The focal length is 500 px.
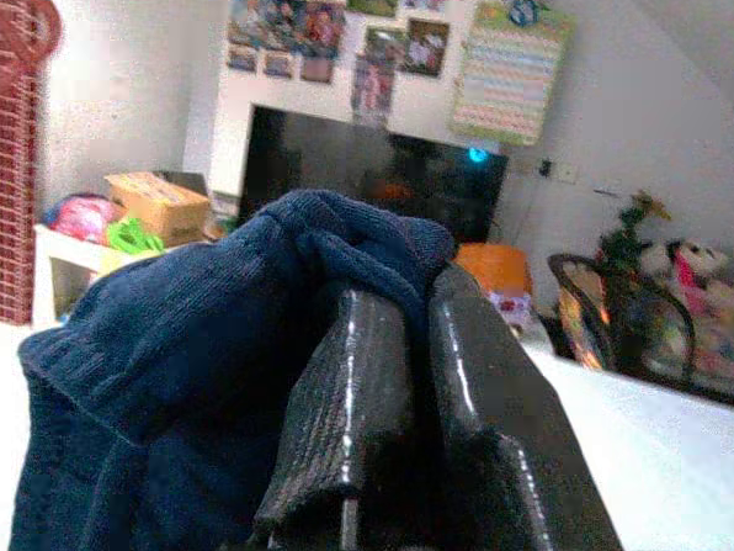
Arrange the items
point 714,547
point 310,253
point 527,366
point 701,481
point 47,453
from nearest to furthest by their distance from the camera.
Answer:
point 527,366
point 310,253
point 47,453
point 714,547
point 701,481

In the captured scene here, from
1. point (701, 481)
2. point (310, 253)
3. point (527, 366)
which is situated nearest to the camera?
point (527, 366)

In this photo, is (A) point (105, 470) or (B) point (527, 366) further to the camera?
(A) point (105, 470)

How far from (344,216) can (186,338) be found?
0.036 meters

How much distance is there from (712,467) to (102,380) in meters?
0.599

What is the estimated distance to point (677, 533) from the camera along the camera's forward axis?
0.390 m

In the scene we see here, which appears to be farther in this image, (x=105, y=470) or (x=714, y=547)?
(x=714, y=547)

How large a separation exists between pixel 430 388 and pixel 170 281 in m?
0.048

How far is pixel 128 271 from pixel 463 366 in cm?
6.9

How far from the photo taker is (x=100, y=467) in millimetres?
105

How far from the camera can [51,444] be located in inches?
4.32

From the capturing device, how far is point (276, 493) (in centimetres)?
6.1

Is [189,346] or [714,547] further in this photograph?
[714,547]

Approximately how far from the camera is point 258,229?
9.3cm

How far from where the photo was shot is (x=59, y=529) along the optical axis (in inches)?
4.30

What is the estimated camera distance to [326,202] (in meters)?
0.097

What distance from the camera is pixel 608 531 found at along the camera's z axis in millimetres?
59

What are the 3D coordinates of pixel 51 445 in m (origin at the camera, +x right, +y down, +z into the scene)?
(-0.069, 0.037, 0.110)

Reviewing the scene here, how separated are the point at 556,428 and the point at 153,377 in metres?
0.059

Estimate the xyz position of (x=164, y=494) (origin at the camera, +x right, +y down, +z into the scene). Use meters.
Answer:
(-0.040, 0.043, 0.099)

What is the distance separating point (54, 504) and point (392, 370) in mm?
94

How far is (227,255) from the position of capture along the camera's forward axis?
0.292ft

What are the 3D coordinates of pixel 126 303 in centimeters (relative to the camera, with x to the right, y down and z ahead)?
(-4.2, 0.5, 8.7)
